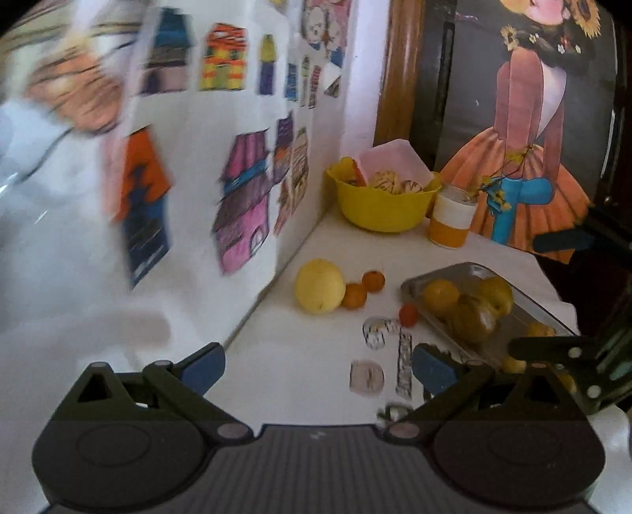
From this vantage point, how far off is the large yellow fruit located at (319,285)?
0.297 m.
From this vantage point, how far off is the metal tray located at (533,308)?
0.351 m.
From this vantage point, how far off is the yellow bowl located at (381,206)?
0.457 m.
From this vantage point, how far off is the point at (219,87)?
0.143 m.
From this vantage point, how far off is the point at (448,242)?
0.500 m.
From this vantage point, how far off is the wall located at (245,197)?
0.217 m.
